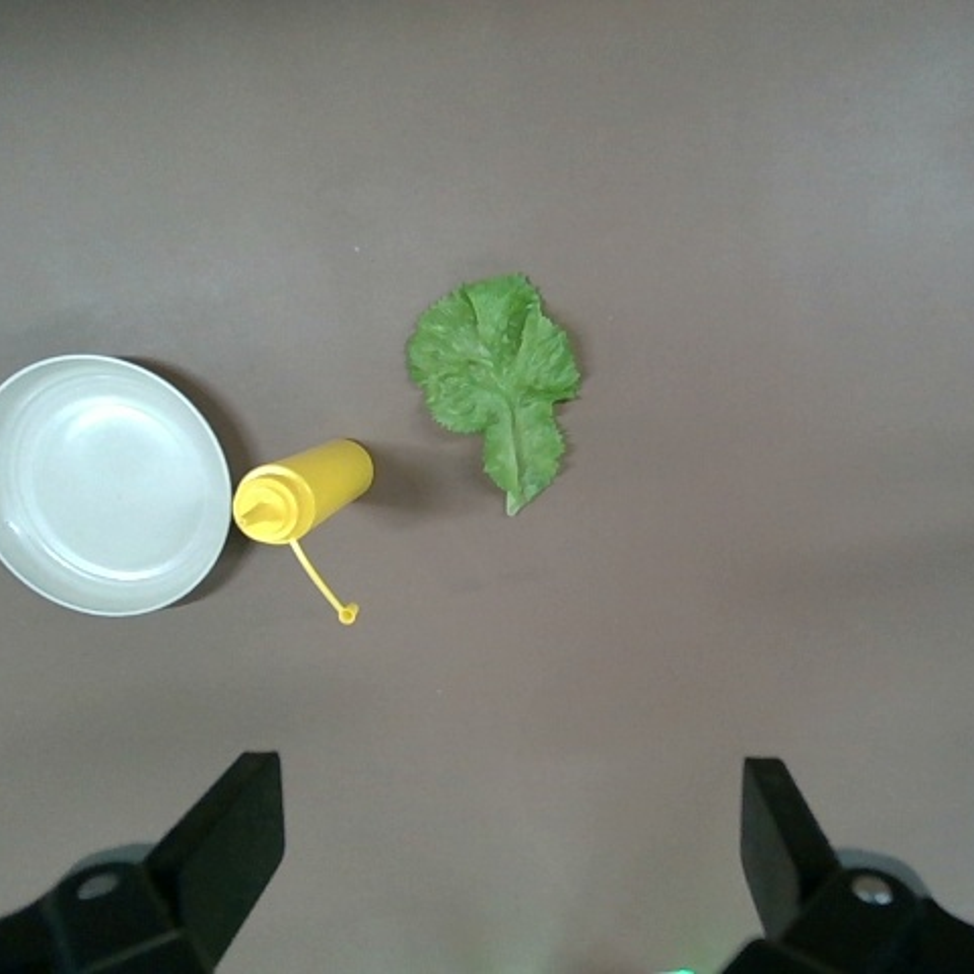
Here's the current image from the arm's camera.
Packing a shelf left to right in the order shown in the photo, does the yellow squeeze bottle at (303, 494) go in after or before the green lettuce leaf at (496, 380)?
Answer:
before
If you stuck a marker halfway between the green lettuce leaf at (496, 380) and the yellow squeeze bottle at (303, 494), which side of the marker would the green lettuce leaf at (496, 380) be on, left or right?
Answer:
right
